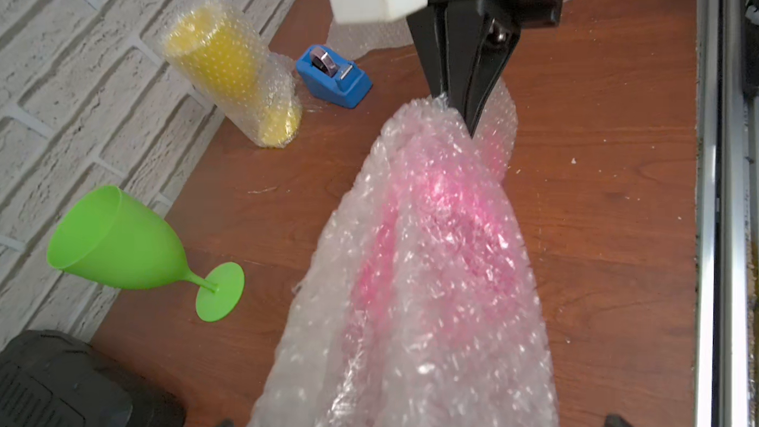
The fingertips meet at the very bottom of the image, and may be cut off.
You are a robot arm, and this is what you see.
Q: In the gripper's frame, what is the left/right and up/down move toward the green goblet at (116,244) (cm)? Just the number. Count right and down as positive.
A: [-27.9, 8.1]
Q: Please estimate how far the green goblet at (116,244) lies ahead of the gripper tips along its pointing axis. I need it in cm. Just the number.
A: 22.4
